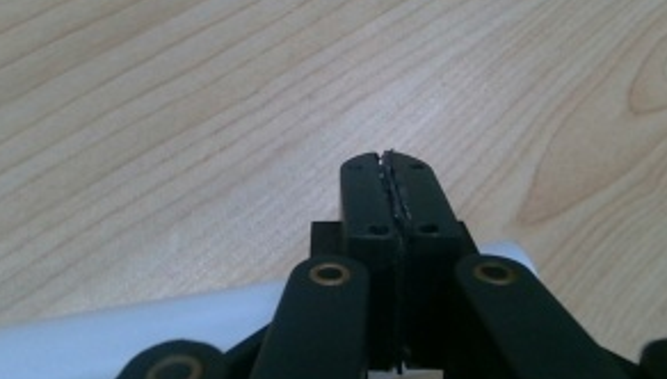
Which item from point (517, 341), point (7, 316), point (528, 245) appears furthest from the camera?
point (528, 245)

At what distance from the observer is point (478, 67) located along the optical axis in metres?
0.153

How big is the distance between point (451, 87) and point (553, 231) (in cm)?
5.1

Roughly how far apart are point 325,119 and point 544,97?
0.069m

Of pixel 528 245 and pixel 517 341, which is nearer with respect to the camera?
pixel 517 341

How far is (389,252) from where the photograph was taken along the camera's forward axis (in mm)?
78

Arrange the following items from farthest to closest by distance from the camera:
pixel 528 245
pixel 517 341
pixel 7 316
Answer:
pixel 528 245, pixel 7 316, pixel 517 341

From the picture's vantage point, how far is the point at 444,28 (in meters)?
0.156

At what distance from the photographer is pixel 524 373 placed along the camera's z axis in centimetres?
5.4

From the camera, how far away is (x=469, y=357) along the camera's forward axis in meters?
0.071

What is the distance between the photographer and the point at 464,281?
2.79 inches

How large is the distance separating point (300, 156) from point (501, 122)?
0.061 meters

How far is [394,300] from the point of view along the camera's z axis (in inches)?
3.16

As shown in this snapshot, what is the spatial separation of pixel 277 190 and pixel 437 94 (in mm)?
56

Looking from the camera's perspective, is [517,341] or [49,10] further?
[49,10]

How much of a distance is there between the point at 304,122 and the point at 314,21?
3.5cm

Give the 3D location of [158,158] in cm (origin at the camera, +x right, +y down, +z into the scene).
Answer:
(-4.6, -0.8, 13.1)

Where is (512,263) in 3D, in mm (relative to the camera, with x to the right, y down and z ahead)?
(27, 11, 75)

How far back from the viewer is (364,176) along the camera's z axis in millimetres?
96

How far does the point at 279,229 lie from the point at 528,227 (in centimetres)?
6.8

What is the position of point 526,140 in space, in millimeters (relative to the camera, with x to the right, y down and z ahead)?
(57, -15, 147)

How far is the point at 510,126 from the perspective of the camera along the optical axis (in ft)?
0.484

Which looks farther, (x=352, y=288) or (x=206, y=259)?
(x=206, y=259)
